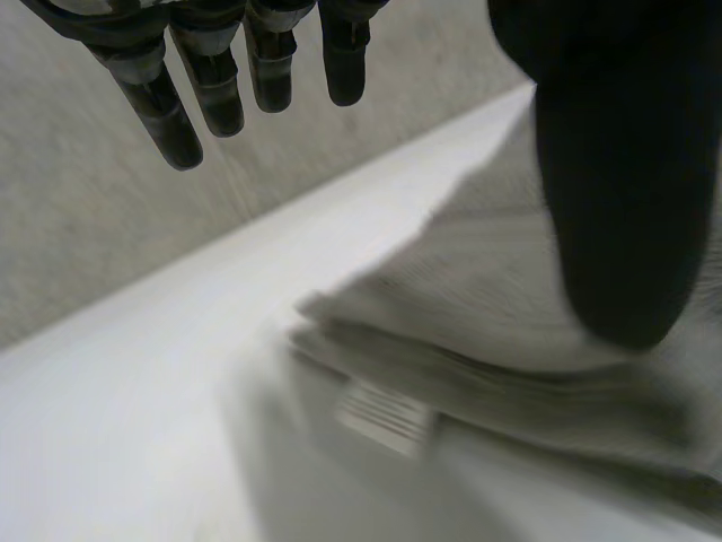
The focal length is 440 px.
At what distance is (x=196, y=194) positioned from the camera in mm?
619

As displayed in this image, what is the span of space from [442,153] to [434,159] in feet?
0.08

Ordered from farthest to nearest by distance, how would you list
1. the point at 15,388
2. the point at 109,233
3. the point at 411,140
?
the point at 411,140, the point at 109,233, the point at 15,388

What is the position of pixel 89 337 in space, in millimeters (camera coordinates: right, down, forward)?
(-308, 70, 497)

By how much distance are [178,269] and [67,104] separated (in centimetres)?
23.7

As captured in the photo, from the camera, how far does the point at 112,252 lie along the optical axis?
586 mm

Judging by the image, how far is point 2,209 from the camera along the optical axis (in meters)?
0.53

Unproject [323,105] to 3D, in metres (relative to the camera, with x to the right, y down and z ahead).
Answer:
(-0.059, -0.258, 0.674)

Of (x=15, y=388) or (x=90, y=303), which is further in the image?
(x=90, y=303)

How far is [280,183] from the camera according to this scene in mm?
669

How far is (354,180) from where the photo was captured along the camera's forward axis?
67.6cm

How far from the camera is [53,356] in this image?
47.7 centimetres

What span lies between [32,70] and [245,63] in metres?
0.25

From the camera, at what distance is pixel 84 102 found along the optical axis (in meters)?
0.54

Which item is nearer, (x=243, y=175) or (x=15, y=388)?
(x=15, y=388)

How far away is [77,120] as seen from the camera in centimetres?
54.0

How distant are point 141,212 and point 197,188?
81 millimetres

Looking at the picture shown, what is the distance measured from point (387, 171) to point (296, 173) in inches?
5.49

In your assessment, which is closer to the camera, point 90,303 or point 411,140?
point 90,303

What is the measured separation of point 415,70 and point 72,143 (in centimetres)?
51.7

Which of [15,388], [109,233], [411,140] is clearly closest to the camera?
[15,388]

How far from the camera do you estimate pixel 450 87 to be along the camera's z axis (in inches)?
30.29

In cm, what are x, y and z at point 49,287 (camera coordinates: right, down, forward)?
(-40.0, 1.6, 56.1)
